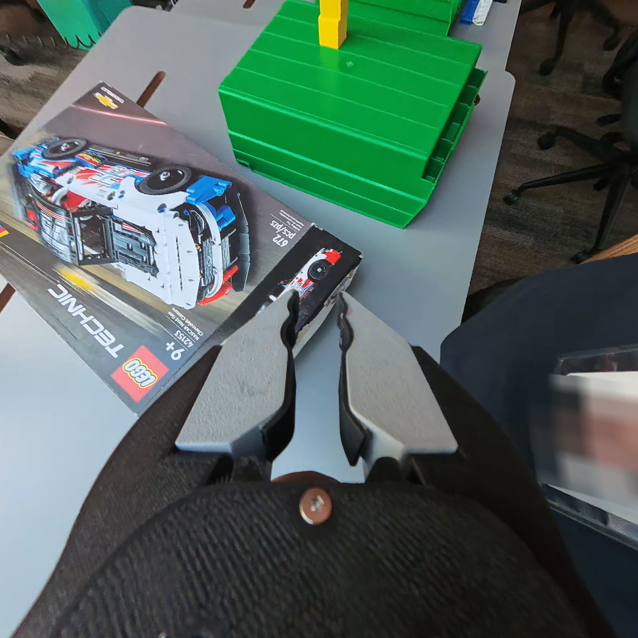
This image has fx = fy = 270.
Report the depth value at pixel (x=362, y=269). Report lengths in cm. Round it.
Looks like 36 cm.
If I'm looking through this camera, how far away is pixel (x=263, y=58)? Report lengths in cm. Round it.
That's 33 cm.
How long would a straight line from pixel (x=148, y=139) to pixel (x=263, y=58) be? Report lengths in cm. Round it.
It comes to 18 cm.
